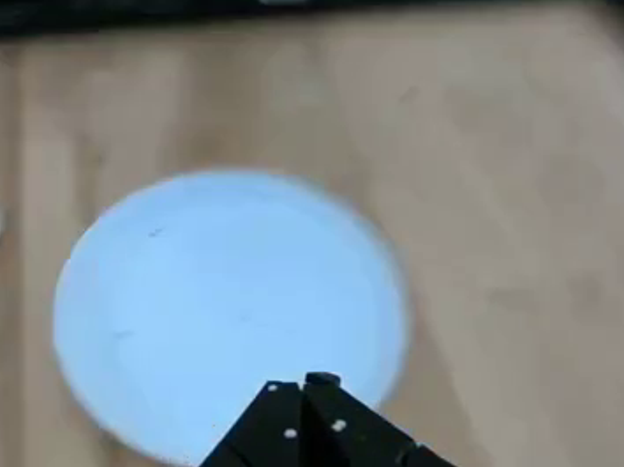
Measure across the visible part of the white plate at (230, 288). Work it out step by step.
Real size ≈ 21.1 cm
Edge pixels: (61, 362), (390, 253)
Size in the image = √((390 − 61)² + (362 − 253)²) = 347 px
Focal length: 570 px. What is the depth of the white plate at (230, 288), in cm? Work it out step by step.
Depth = focal length × real size / size in the image = 570 × 21.1 / 347 = 34.7 cm
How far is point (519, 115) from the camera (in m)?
0.470
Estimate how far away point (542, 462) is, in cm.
30.3
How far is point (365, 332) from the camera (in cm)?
33.0
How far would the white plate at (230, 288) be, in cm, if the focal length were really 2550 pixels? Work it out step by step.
Depth = focal length × real size / size in the image = 2550 × 21.1 / 347 = 155.1 cm
